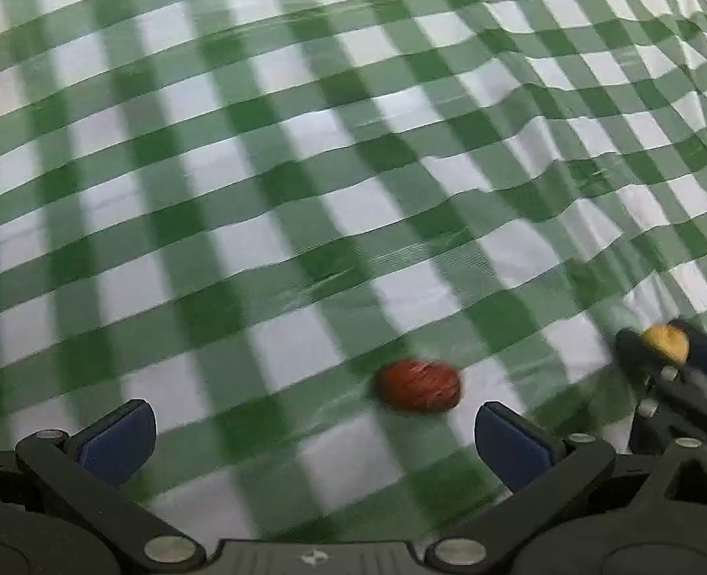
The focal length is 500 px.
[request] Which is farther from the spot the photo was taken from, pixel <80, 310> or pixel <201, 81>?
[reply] pixel <201, 81>
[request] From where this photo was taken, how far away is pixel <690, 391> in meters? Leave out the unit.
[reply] 0.150
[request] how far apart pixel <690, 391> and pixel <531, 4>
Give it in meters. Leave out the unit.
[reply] 0.319
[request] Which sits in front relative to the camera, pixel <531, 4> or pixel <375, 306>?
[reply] pixel <375, 306>
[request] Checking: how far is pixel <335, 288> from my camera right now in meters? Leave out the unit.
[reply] 0.226
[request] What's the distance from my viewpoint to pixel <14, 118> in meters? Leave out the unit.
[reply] 0.253
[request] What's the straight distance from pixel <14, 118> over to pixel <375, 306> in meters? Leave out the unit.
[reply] 0.259
